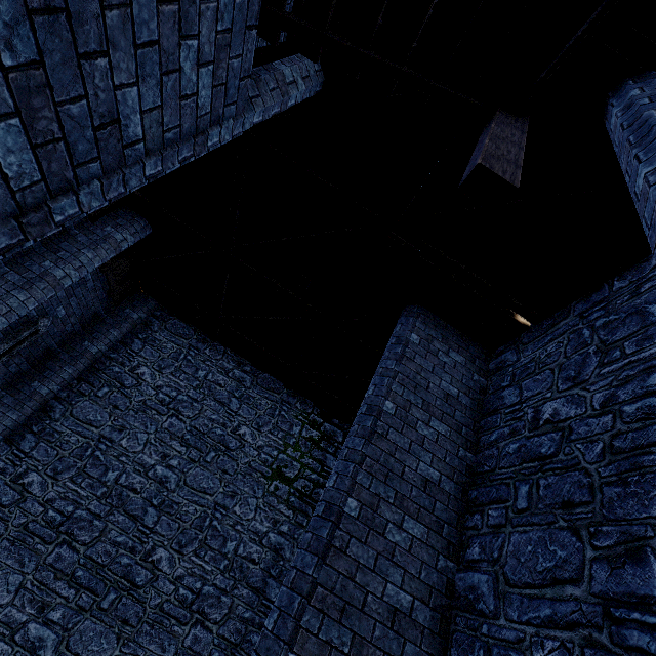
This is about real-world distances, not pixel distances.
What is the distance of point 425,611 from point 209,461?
7112mm

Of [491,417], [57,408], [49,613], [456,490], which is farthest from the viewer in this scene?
[57,408]

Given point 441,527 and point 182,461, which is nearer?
point 441,527

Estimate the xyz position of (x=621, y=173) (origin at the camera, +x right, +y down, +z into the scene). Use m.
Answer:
(3.46, -1.82, 3.86)

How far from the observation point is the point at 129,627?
7.07m

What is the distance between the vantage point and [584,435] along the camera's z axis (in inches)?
140

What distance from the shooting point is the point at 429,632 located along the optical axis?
11.9 feet

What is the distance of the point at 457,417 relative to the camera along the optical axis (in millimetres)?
5281

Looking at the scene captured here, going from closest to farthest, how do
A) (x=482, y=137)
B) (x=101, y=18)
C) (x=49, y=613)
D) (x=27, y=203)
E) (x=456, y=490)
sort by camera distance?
(x=101, y=18) < (x=27, y=203) < (x=482, y=137) < (x=456, y=490) < (x=49, y=613)

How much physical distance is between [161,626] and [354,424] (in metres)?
6.97

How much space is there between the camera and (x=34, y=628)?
6609 mm

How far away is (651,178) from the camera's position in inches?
78.7

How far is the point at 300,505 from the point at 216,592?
109 inches

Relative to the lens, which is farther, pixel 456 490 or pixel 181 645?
pixel 181 645

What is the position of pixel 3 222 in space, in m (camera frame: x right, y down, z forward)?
(-1.80, -0.58, 1.82)

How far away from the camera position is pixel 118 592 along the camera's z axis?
23.9 feet

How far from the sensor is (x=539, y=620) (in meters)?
2.90

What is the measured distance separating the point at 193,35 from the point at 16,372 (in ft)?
31.7

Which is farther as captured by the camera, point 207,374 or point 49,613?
point 207,374

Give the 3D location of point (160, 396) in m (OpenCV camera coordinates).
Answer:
(-4.94, 2.01, 9.67)

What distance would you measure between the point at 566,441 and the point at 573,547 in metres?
1.12

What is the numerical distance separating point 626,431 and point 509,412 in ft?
5.66

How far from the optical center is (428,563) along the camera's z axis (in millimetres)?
3984
